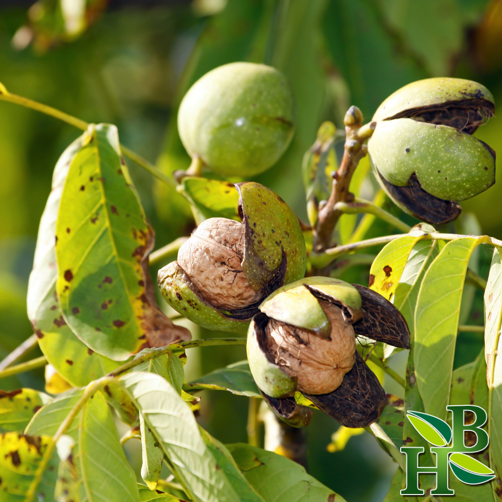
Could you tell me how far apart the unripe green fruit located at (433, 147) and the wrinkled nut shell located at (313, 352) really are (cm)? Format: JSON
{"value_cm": 9.3}
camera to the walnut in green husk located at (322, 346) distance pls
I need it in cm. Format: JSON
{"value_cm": 28.5}
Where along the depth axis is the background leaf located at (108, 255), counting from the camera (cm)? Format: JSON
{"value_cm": 34.7}
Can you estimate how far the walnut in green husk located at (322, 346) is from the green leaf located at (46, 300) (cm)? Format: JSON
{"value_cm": 12.9}
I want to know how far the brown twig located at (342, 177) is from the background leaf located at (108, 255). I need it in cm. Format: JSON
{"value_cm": 10.5}
